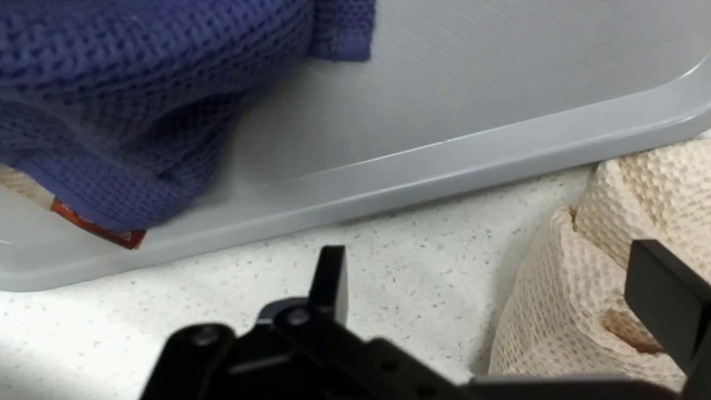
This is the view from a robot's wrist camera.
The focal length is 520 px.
The point at <58, 71> is how far from the camera in inches?
Approximately 5.2 in.

Say the depth of the crumpled beige cloth @ <556, 311>. Use inches.
Roughly 8.6 in.

i need the depth for the grey tray @ <535, 40>
Use inches.
Roughly 8.4 in from the viewpoint.

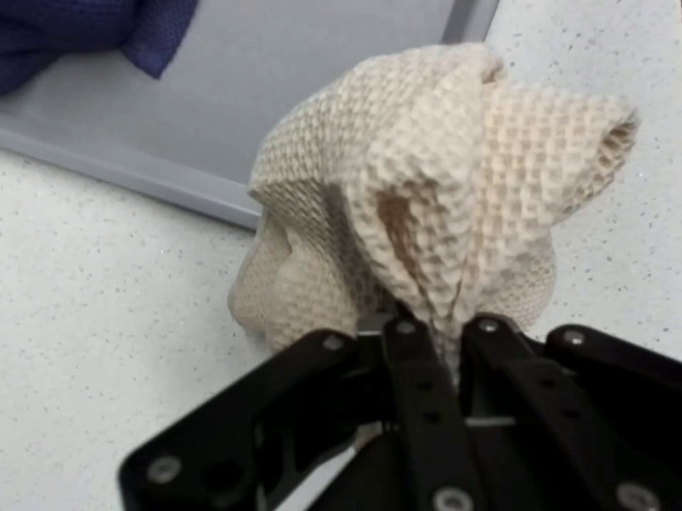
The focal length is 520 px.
The bunched cream waffle-weave cloth @ <432, 155> is how far from the camera in inches?
Approximately 4.9 in.

Say the depth of the point at <342, 341>. Use inches.
Roughly 4.8 in.

i need the depth for the blue cloth @ <28, 42>
Use inches.
Roughly 10.7 in from the viewpoint.

